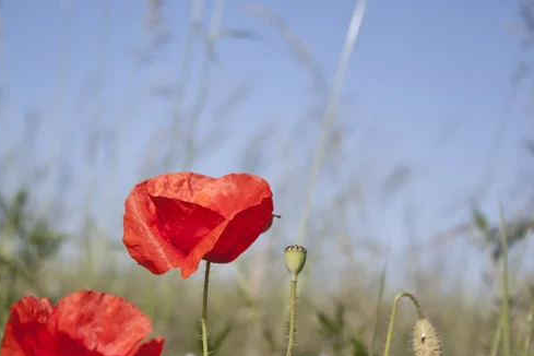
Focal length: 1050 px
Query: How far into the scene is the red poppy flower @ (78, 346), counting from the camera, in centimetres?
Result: 38.8 centimeters
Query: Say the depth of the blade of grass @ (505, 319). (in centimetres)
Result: 44.2 centimeters
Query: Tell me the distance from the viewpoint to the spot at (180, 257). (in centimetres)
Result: 39.4 centimeters
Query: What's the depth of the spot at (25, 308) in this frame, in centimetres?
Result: 38.7 centimeters
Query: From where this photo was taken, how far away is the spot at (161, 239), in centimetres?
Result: 39.4 centimeters
